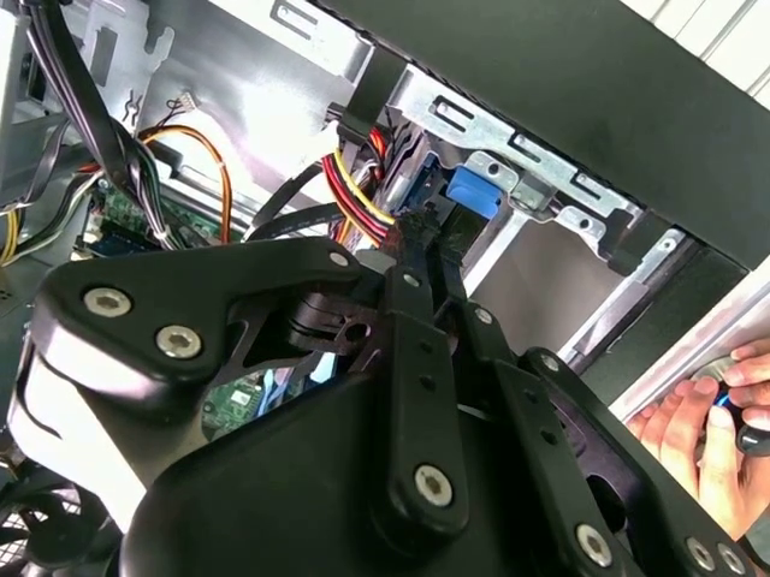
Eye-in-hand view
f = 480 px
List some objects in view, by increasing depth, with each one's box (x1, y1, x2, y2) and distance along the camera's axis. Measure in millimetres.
- blue plastic latch: [446, 167, 502, 220], 147 mm
- multicolored power cable: [322, 129, 395, 246], 161 mm
- black cable bundle: [19, 0, 185, 250], 210 mm
- black cable bundle: [22, 120, 70, 206], 221 mm
- black cable bundle: [251, 163, 321, 231], 252 mm
- green circuit board: [103, 192, 220, 240], 306 mm
- black cable bundle: [17, 176, 88, 252], 307 mm
- black computer fan: [0, 468, 120, 577], 326 mm
- green circuit board: [202, 374, 263, 439], 386 mm

